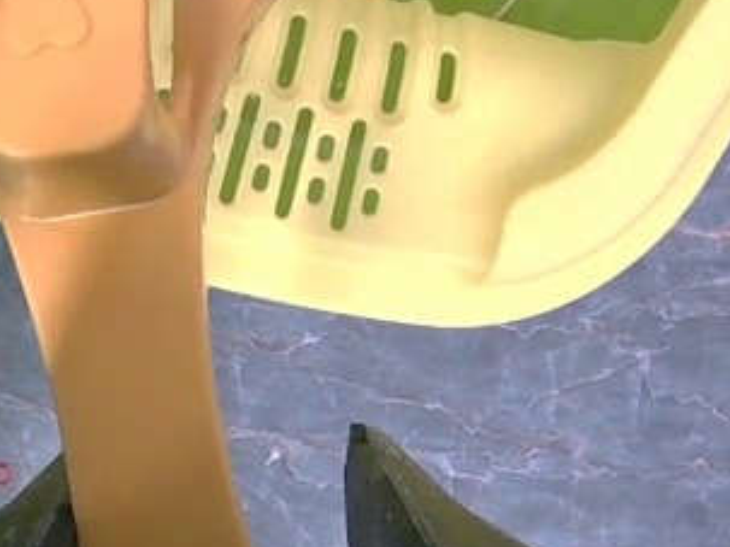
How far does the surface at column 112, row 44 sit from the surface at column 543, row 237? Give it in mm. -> 152 mm
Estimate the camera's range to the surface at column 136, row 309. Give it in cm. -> 9.9 cm
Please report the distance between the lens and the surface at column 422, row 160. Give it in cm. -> 22.1 cm
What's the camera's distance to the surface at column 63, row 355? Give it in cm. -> 9.8 cm
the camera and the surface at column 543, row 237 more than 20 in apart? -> no
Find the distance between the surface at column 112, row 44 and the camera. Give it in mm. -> 82 mm
